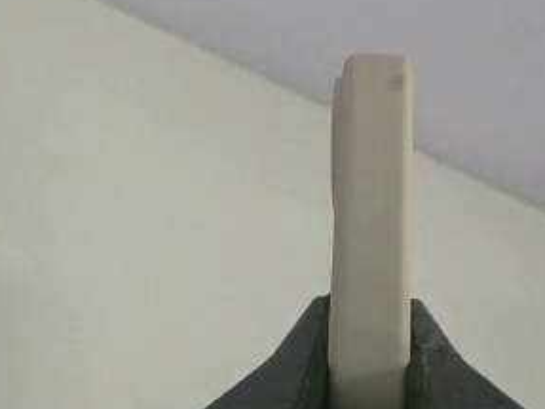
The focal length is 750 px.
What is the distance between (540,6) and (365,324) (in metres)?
0.45

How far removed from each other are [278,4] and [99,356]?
0.25 m

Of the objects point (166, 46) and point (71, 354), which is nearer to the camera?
point (71, 354)

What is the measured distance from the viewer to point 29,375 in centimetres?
39.1

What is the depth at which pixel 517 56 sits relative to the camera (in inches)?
21.66

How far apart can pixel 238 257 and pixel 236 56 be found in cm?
15.3

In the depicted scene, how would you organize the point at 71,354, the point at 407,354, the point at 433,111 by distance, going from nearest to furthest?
the point at 407,354, the point at 71,354, the point at 433,111

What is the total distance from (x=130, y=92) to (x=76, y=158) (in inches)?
2.57

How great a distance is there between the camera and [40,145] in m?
0.44

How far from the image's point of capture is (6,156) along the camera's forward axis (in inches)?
16.71

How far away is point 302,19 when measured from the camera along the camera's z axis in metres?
0.52

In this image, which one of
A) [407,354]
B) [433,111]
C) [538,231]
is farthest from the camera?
[538,231]

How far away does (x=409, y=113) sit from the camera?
12.7 cm

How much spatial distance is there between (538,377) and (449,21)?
365 mm

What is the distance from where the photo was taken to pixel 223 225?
1.649ft

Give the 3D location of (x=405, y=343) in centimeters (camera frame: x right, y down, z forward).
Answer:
(2.1, 2.2, 11.4)

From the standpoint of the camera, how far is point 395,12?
1.668 ft

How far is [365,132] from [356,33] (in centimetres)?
41.9

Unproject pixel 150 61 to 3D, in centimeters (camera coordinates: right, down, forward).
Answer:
(-7.9, -9.4, 51.1)

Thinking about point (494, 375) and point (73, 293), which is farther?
point (494, 375)

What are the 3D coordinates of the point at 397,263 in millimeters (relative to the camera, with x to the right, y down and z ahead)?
(20, 9, 116)

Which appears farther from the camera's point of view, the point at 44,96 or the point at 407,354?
the point at 44,96

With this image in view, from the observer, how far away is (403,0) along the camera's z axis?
498 millimetres
